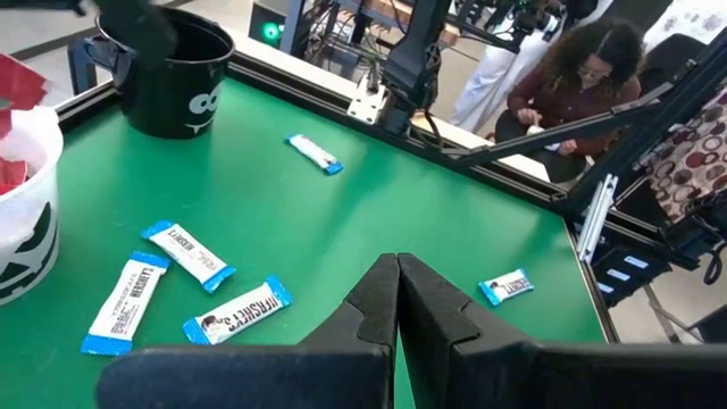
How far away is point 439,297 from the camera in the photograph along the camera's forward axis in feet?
0.25

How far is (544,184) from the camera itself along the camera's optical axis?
2.301 feet

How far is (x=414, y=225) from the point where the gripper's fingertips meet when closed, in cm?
40.7

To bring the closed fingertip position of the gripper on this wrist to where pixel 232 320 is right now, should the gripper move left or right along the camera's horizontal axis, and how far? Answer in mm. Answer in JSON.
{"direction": "left", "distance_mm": 127}

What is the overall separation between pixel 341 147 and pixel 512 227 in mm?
305

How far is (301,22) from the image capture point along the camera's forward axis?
1.62m

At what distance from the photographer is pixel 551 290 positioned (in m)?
0.52

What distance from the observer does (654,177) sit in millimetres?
2571

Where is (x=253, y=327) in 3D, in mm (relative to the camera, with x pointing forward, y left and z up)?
(332, 101, -108)

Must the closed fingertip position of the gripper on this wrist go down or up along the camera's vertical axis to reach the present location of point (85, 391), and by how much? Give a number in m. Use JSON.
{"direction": "down", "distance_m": 0.111}

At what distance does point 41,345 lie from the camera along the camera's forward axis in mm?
267

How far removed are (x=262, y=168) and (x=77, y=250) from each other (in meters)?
0.22

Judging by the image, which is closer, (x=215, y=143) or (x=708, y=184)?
(x=215, y=143)

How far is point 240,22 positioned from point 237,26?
9.6 centimetres

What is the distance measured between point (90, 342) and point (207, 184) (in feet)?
0.68

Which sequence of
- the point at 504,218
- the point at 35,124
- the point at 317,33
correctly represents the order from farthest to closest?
the point at 317,33
the point at 504,218
the point at 35,124

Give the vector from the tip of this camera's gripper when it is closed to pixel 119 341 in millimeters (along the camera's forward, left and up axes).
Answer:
(171, 200, -84)

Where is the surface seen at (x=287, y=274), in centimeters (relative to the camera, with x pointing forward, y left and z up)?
(38.5, 8.1, -7.0)

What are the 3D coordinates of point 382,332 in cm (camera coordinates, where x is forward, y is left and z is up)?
(6.1, -0.3, -2.1)

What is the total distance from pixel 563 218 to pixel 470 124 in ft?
6.28

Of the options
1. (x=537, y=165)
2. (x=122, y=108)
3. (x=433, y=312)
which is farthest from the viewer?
(x=537, y=165)

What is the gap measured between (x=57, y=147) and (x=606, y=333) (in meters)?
0.63

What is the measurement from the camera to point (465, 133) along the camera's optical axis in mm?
780

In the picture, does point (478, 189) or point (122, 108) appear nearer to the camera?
point (122, 108)

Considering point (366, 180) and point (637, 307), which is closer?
point (366, 180)

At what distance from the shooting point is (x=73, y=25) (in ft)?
6.86

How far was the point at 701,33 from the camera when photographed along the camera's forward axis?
264.1 cm
